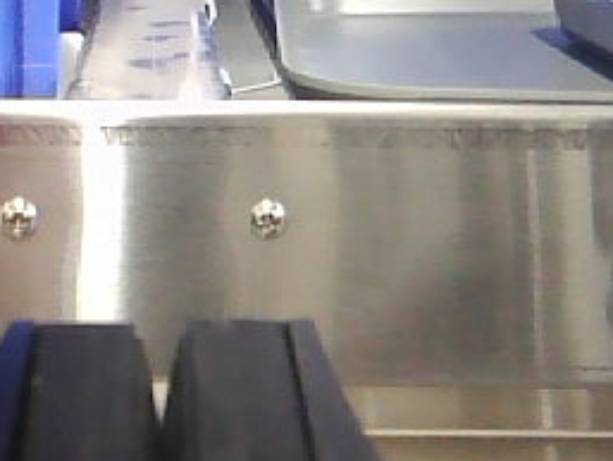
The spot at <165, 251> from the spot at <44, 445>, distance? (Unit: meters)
Approx. 0.176 meters.
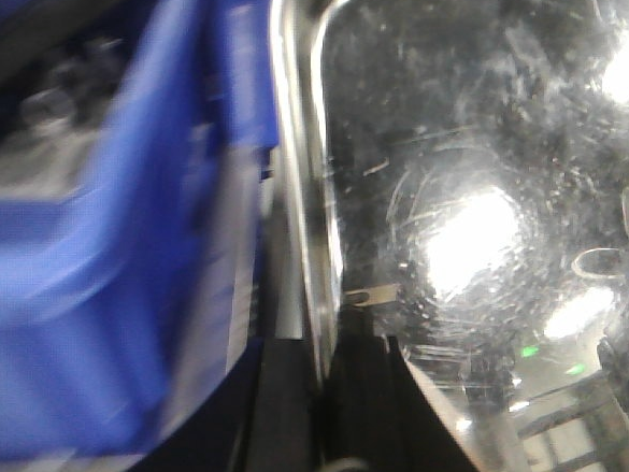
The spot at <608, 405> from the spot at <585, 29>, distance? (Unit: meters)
Approx. 0.123 meters.
